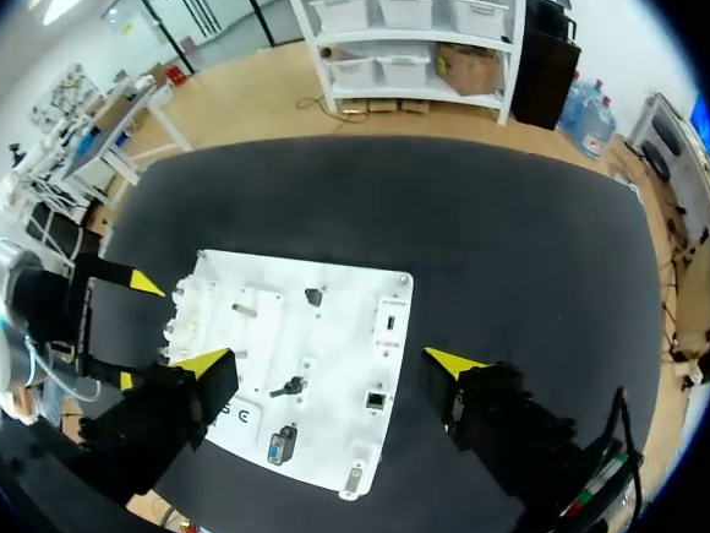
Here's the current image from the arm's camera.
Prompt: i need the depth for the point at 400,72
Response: The depth is 113.1 cm.

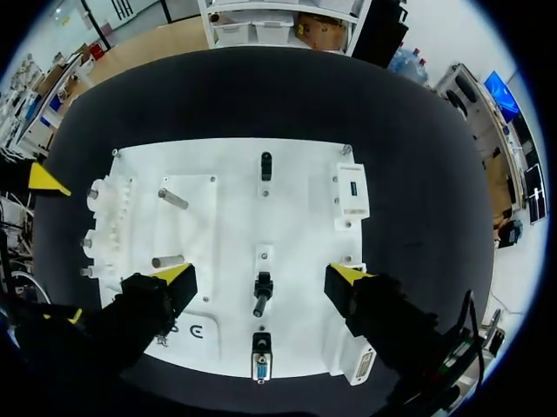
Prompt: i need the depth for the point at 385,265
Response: The depth is 15.3 cm.

